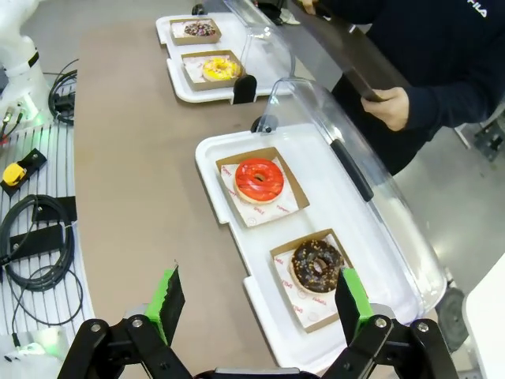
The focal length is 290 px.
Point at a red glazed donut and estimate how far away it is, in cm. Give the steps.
Location: (258, 177)
Edge pixels: (235, 181), (283, 181)
Size in the image = 283 - 235 = 48 px
Physical size ≈ 8.7 cm
Distance from the camera = focal length × physical size / size in the image = 290 × 8.7 / 48 = 52.6 cm
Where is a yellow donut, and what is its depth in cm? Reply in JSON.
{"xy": [218, 69], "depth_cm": 66.0}
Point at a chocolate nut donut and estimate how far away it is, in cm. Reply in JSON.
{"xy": [316, 260], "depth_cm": 45.2}
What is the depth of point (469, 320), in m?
0.50
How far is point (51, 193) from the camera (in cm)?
58.7
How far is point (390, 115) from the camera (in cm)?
45.5
